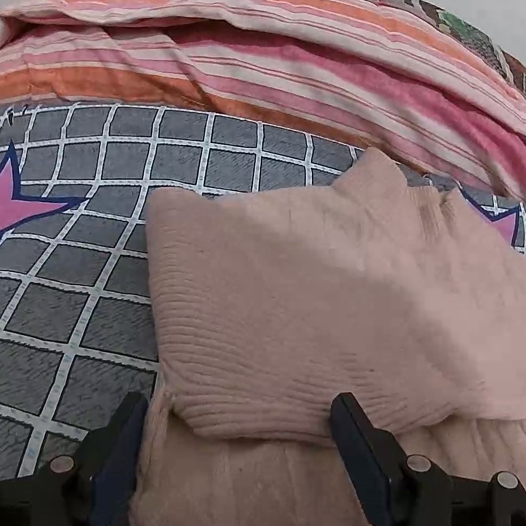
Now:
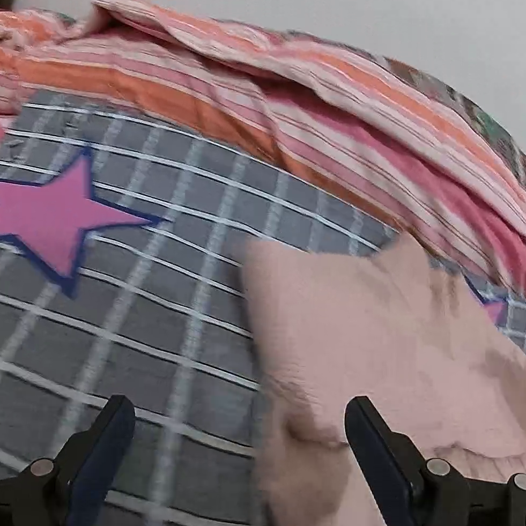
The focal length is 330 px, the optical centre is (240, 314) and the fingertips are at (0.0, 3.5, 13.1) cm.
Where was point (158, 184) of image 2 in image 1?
[81, 164]
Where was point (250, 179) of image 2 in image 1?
[172, 131]
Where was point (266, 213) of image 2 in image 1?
[196, 162]
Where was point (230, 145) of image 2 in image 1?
[151, 103]
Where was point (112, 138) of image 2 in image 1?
[31, 133]
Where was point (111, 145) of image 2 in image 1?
[32, 140]
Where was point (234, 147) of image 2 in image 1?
[156, 104]
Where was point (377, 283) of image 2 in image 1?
[342, 215]
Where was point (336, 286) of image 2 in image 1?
[281, 227]
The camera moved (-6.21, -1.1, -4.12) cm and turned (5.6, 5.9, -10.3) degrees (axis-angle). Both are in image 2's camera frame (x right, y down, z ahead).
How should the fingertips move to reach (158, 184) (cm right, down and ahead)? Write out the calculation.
Match in image 1: (81, 164)
Lens distortion: too large to triangulate
Depth by eye ≈ 26.8 cm
Right of the camera ≈ -7.2 cm
Down from the camera ≈ -11.4 cm
Offset = (right, down, depth) - fingertips = (-7.2, -11.4, 26.8) - (0.0, 3.5, 13.1) = (-7.2, -14.9, 13.7) cm
Is that point where the fingertips would close? no
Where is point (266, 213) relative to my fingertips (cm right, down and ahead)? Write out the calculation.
Match in image 1: (196, 162)
Lens distortion: significant, but it mostly cancels in the depth
Corrected for the turn = (196, 162) rotated by (-5.6, -5.9, 10.3) degrees = (188, 189)
Parallax in x = 188 - 266 = -78 px
Pixels from centre = 188 - 240 = -52 px
Depth = (focal length * move right - pixels from centre * move ahead) / parallax = (330 * (-6.21) - (-52) * (-4.12)) / (-78) = (-2049.3 - 214.24) / (-78) = -2263.54 / (-78) = 29.0 cm
Right of the camera ≈ 2.3 cm
Down from the camera ≈ -9.2 cm
Offset = (right, down, depth) - fingertips = (2.3, -9.2, 29.0) - (0.0, 3.5, 13.1) = (2.3, -12.7, 15.9) cm
Is that point where the fingertips would close? no
